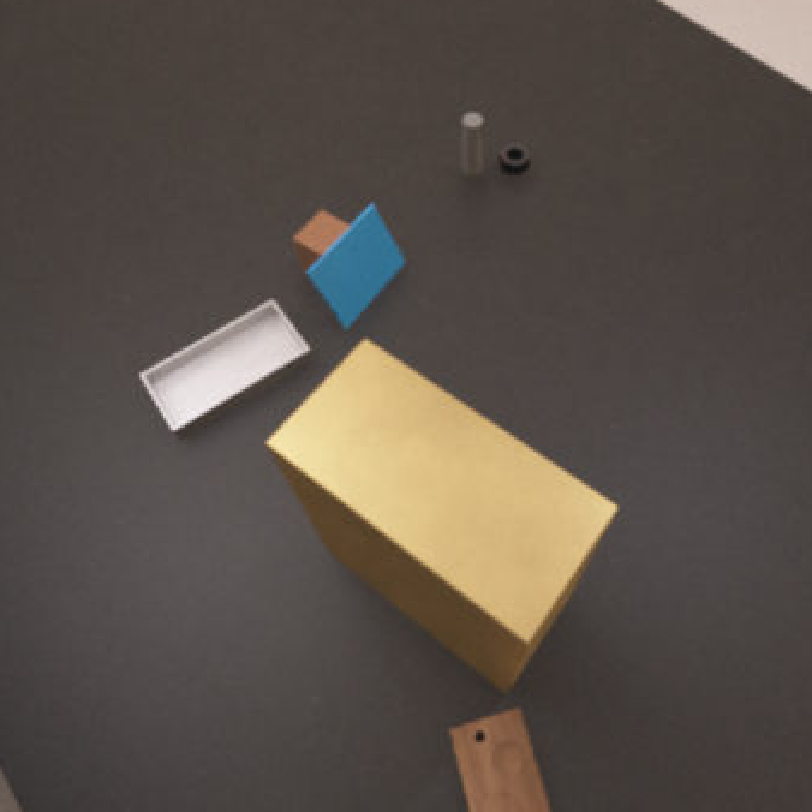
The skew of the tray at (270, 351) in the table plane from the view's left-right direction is 35 degrees.
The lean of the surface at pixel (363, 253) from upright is 27 degrees.
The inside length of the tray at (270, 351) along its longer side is 5.6 inches.
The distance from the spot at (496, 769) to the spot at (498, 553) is 10.0 inches.
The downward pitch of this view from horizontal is 63 degrees.
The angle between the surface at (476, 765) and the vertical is 90 degrees.
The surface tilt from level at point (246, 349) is 1 degree.
